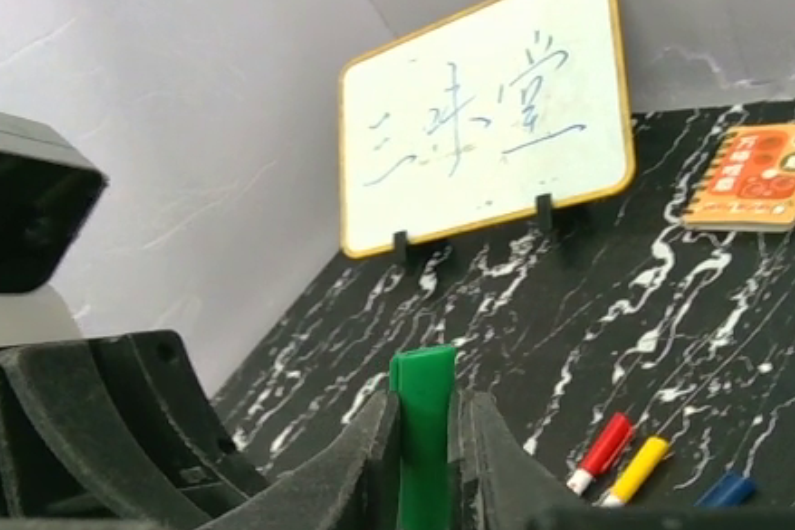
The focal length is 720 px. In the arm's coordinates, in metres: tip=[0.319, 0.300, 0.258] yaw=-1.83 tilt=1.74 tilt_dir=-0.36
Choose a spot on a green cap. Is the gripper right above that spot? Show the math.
Green cap: pixel (422, 436)
Spot straight below the gripper: (428, 405)
Error right in the picture ≈ -0.003 m
Error up in the picture ≈ -0.006 m
Picture right, in the arm's axes = (cos(yaw), sin(yaw)) = (cos(-1.83), sin(-1.83)) = (-0.256, -0.967)
Picture up, in the arm's axes = (-sin(yaw), cos(yaw)) = (0.967, -0.256)
Move = error right × picture right + error up × picture up = -0.003 × (-0.256, -0.967) + (-0.006) × (0.967, -0.256) = (-0.005, 0.004) m
Target = tip + move = (0.319, 0.300) + (-0.005, 0.004) = (0.314, 0.304) m
Distance to move = √((-0.005)² + 0.004²) = 0.006 m
Lined up (within 0.02 m)? 0.006 < 0.02, so yes
